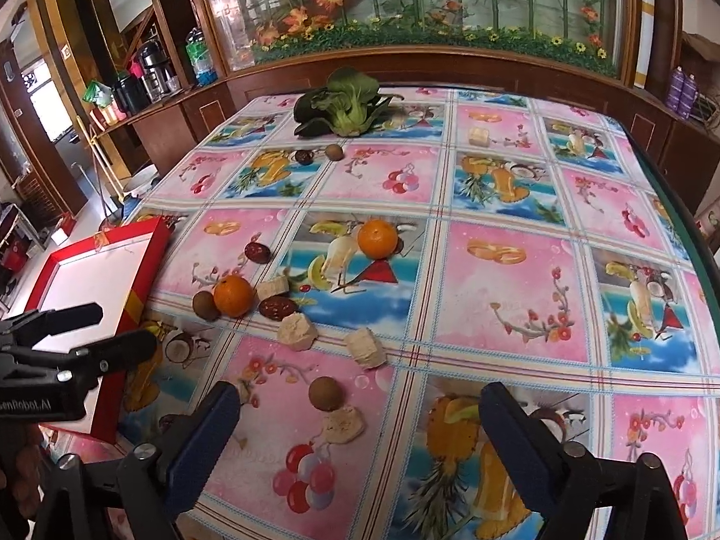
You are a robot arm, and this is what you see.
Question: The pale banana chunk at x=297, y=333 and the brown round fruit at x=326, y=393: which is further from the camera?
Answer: pale banana chunk

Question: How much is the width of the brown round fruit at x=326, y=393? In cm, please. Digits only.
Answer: 2.2

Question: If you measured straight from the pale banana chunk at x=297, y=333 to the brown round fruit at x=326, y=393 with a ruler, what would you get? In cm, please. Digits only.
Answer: 5.1

